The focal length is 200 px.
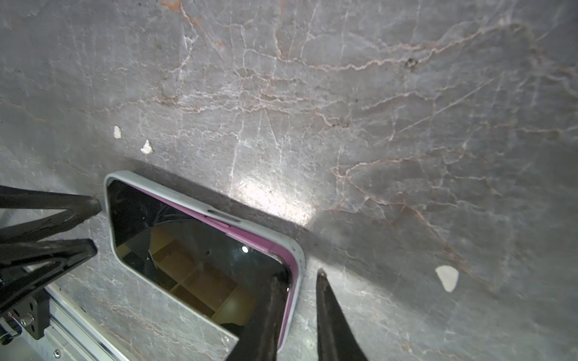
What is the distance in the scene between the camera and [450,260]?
0.093 m

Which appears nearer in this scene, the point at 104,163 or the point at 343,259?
the point at 343,259

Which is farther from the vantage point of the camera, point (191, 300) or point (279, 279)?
point (191, 300)

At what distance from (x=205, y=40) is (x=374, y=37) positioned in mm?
88

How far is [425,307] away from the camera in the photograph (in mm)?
100

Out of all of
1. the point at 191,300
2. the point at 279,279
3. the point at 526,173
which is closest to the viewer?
the point at 526,173

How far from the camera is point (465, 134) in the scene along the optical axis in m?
0.082

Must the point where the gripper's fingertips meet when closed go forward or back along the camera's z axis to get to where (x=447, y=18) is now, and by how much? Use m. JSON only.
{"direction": "back", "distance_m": 0.017}

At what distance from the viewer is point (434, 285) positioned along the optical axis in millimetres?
97

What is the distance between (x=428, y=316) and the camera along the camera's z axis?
0.100 metres

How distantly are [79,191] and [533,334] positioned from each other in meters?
0.309

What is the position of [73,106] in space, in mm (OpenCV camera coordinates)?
(-174, -48, 159)

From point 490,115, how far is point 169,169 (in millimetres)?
173

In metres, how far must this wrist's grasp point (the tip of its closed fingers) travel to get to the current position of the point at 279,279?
0.017

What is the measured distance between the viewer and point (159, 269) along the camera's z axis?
5.77 inches

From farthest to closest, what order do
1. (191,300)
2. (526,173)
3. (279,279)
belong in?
(191,300) → (279,279) → (526,173)

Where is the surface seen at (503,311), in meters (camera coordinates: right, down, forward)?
(0.091, 0.057, 0.089)

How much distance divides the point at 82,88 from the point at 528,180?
0.268 m

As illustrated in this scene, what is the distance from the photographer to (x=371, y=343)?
4.45 inches

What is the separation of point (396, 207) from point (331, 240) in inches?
1.43

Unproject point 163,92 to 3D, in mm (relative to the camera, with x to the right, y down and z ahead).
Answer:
(-84, -48, 128)

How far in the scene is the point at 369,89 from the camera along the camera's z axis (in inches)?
3.56

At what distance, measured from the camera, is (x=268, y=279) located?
0.116 m

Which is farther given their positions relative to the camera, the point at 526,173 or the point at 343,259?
the point at 343,259

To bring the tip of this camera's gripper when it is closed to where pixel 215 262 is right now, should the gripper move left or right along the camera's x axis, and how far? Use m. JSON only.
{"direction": "left", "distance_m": 0.050}

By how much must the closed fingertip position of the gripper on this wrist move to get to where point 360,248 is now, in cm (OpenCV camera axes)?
(3.4, -1.4, 1.1)

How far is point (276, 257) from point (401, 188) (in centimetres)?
6.8
